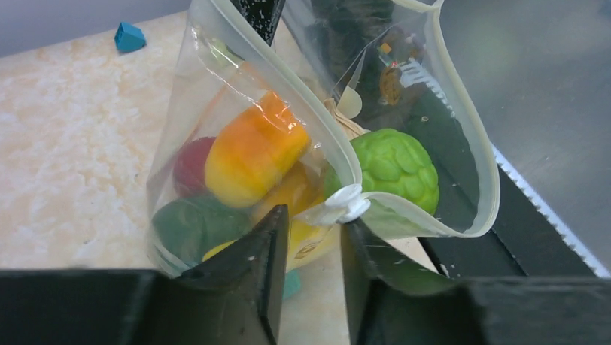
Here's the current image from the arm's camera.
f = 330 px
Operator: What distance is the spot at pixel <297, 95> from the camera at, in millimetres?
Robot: 120 mm
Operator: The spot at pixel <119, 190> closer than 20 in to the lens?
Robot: yes
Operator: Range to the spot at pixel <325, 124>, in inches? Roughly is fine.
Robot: 5 in
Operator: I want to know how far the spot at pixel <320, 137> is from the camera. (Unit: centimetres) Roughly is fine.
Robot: 13 cm
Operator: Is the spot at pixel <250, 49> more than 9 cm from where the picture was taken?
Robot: yes
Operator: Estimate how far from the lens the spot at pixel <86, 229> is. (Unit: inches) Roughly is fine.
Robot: 13 in
